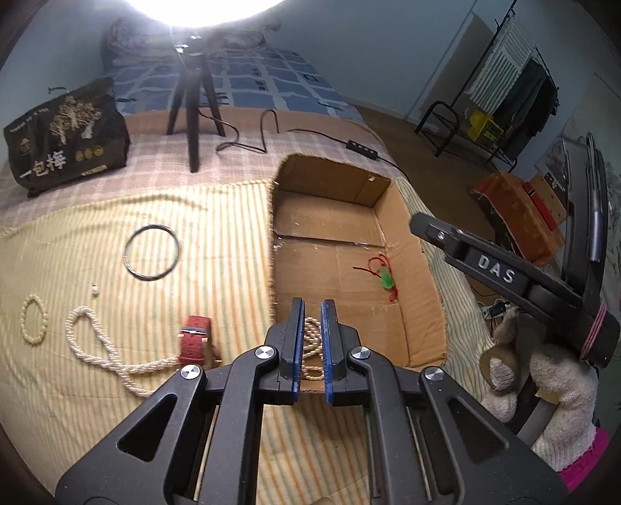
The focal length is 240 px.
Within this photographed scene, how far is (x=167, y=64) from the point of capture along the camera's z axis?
59.4 cm

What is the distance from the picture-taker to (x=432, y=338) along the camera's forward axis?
22.0 centimetres

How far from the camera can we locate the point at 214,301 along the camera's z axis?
22.1cm

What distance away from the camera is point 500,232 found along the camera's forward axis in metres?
1.222

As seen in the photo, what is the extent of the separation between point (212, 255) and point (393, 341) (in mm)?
227

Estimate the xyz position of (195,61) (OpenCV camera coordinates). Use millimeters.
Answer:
(-157, -249, 226)

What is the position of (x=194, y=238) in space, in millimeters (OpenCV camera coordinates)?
(-133, -7, 252)

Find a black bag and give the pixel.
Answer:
(66, 136)

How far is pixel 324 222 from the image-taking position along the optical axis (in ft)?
1.034

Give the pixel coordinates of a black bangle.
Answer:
(152, 251)

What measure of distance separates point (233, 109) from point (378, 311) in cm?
48.3

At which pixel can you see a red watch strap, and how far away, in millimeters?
(193, 342), 150 millimeters

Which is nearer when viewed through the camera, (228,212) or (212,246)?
(212,246)

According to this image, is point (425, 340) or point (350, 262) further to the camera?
point (350, 262)

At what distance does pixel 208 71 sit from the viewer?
261mm

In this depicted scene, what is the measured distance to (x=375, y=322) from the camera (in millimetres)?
256

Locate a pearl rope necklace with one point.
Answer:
(104, 349)

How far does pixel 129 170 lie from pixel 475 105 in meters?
2.470

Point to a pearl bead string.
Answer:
[310,343]

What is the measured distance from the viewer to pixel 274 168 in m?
0.365

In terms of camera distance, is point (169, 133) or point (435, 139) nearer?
point (169, 133)

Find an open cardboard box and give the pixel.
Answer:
(271, 233)

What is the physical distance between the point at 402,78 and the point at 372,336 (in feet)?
6.614
